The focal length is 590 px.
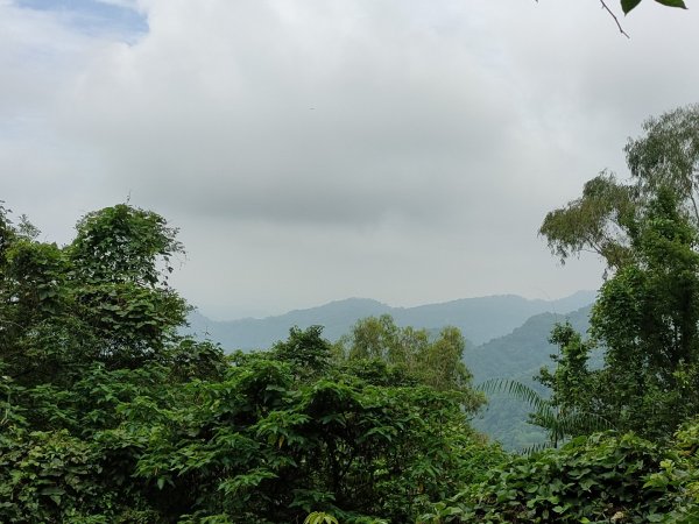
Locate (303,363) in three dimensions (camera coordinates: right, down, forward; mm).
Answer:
(-842, 1864, 10781)

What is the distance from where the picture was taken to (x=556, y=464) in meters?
3.36

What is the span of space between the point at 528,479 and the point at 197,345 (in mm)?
7332

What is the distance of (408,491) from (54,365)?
591 cm

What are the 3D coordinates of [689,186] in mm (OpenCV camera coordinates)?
(13313, -2946, 23109)

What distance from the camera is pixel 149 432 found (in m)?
5.51

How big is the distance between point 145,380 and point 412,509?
4718mm

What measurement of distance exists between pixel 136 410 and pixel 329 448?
80.7 inches

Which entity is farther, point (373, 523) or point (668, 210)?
point (668, 210)

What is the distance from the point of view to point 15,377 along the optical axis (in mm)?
8531

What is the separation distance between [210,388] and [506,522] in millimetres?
2719

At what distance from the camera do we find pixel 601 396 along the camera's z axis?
13.3m

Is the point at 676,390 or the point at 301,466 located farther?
the point at 676,390

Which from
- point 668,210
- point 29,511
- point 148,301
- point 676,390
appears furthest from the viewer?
point 668,210

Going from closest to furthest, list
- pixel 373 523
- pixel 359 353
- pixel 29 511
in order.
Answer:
pixel 373 523, pixel 29 511, pixel 359 353

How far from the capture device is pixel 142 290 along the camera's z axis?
988cm

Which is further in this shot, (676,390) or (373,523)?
(676,390)

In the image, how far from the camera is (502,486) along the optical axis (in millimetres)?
3439

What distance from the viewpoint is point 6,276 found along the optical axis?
8.80 metres

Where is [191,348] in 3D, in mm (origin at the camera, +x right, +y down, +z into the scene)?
(-2611, 1436, 9750)

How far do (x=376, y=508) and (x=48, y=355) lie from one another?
556 cm

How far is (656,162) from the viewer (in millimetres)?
24047

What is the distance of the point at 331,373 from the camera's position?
25.1ft
